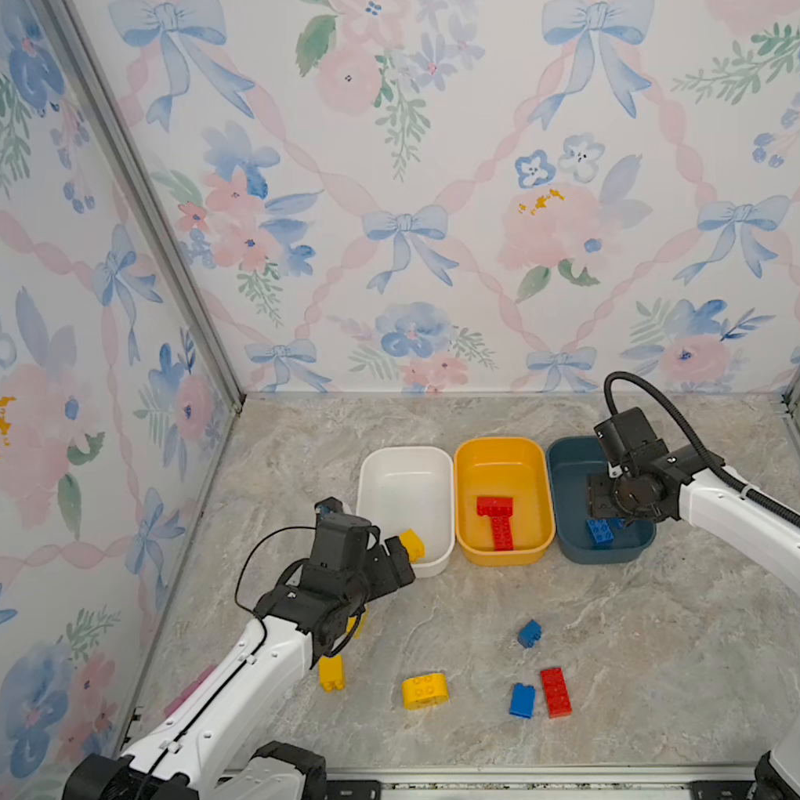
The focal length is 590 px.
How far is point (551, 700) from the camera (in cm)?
83.3
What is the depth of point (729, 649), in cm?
89.9
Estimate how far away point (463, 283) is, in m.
1.069
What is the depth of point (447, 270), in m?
1.049
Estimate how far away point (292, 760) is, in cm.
66.0
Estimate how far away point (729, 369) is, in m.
1.221
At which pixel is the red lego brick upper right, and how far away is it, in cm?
(486, 505), 102.8 cm
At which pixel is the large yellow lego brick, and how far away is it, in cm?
(428, 689), 82.1 cm
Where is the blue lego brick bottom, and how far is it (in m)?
(522, 704), 0.836 m
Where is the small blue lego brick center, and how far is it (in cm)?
(532, 631), 89.7 cm
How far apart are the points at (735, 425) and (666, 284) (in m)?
0.330
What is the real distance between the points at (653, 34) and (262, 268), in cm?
70.6
